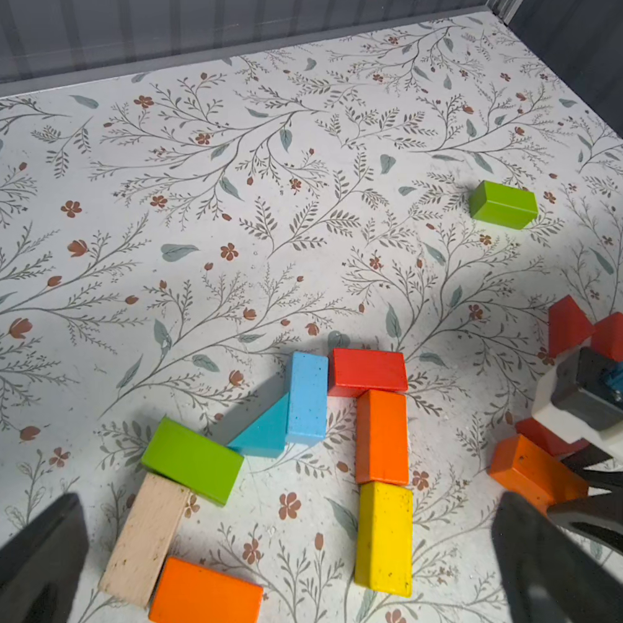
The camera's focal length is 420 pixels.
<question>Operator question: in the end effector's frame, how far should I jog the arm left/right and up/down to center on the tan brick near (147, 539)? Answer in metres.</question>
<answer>The gripper should go 0.081 metres left and 0.149 metres down.</answer>
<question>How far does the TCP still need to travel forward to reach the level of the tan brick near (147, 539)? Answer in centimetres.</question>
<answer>Something like 8.9 centimetres.</answer>
